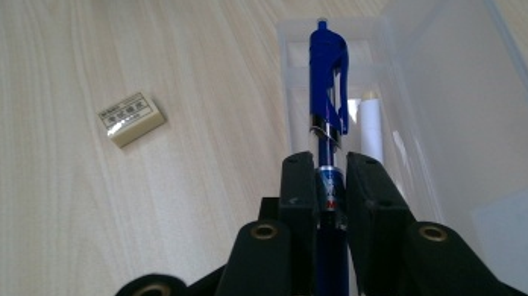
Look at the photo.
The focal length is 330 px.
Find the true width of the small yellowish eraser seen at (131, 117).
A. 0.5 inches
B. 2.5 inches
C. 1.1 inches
C
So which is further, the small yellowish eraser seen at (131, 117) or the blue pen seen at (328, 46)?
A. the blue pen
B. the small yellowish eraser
B
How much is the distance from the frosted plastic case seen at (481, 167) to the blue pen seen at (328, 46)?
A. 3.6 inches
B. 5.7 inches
A
